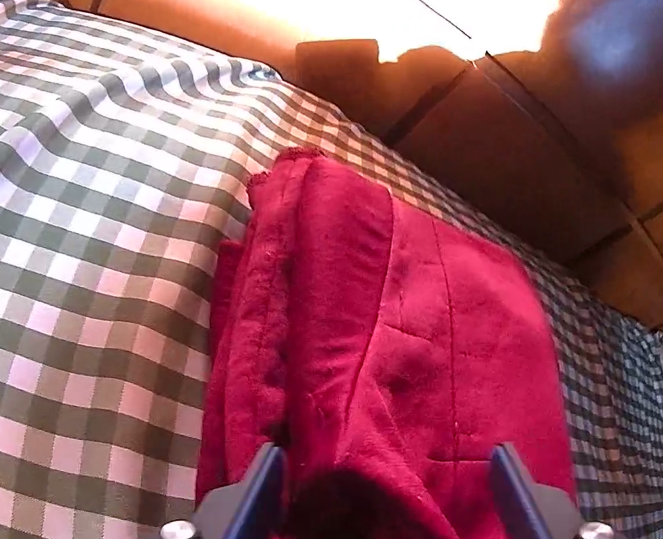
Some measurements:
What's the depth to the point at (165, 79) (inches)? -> 10.9 in.
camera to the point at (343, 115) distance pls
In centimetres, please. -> 43.4 cm.
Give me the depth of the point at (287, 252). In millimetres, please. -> 193 mm.
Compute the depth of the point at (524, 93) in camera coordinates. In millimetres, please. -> 423 mm.
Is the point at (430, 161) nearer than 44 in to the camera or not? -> Yes.
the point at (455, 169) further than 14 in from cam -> Yes.
